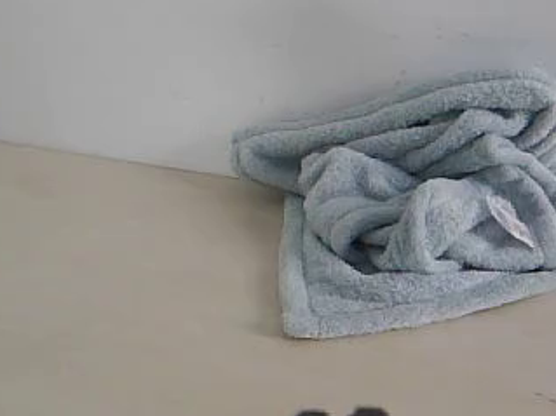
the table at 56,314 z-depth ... 605 millimeters
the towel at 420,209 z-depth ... 571 millimeters
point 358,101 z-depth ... 734 millimeters
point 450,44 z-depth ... 671 millimeters
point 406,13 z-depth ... 679 millimeters
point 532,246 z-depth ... 585 millimeters
